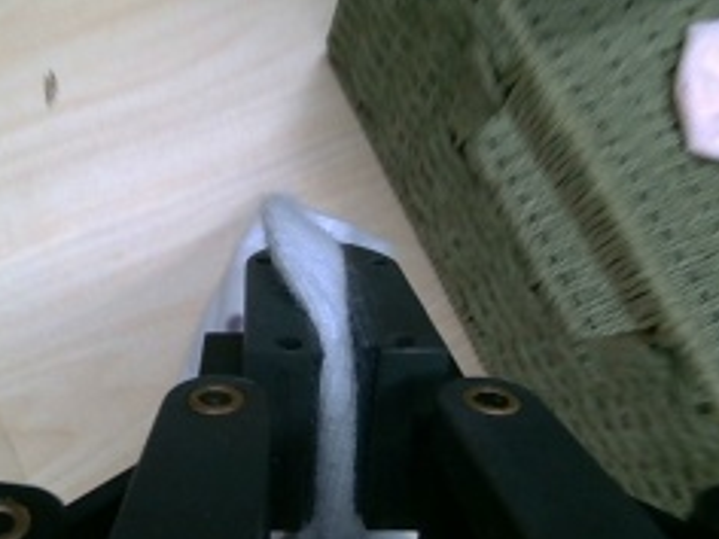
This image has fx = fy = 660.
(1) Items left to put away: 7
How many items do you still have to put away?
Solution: I still have 7 items to put away.
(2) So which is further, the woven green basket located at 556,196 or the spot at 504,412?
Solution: That's the woven green basket located at 556,196.
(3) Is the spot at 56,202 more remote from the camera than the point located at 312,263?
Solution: Yes.
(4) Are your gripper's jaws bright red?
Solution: No, the gripper's jaws are black.
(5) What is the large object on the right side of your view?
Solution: A green woven basket
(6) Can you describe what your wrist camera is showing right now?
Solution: My black gripper is holding a soft, pale grey-blue piece of fabric above a light wood-look surface. A green woven basket takes up the right side of the view, with something pale pink at the right edge.
